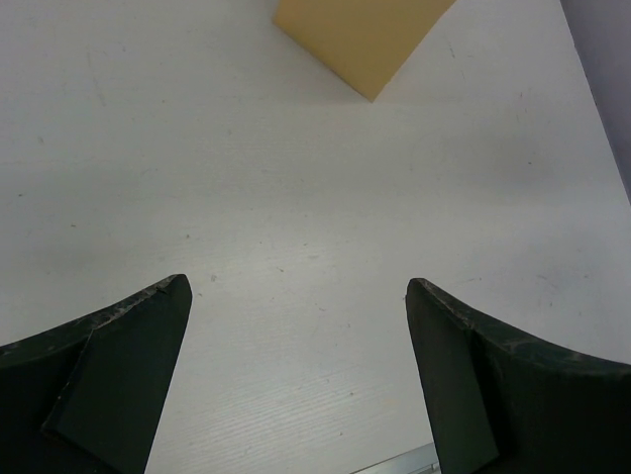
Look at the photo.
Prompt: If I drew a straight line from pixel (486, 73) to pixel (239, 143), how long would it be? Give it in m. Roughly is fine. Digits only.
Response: 0.39

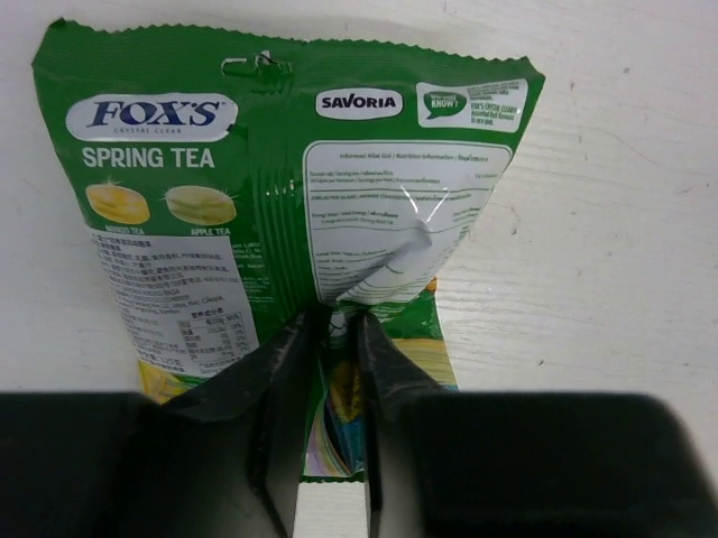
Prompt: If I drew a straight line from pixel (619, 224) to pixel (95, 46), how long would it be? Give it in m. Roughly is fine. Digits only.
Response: 0.19

